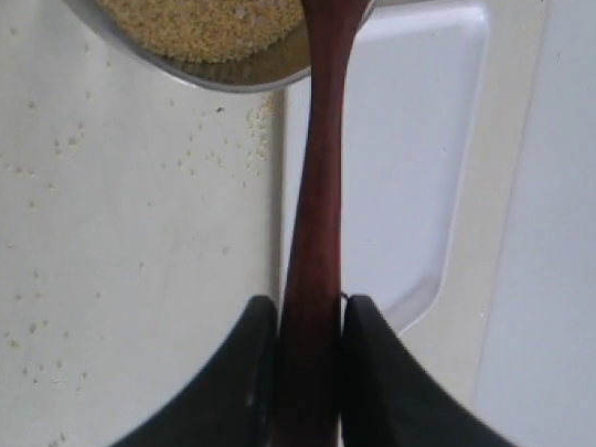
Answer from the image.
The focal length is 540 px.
Camera-to-point at <140, 1> range (inches)? Format: JSON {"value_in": 6.1}
Please give distance of the point at <514, 415> from the point at <247, 390>. Report lengths in inches. Format: JSON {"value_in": 26.7}
What depth would a depth sensor at the camera report for the point at <112, 227> (inches)? Format: JSON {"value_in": 9.2}
In this photo, does the point at <514, 415> lie less than 50 inches from the point the shot was taken from? Format: JSON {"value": true}
How far are the point at <395, 92> and the point at <8, 414> from each other (inches)? Format: JSON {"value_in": 10.5}
What depth does the camera see the point at <240, 360> at (inches)? Format: JSON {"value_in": 3.5}
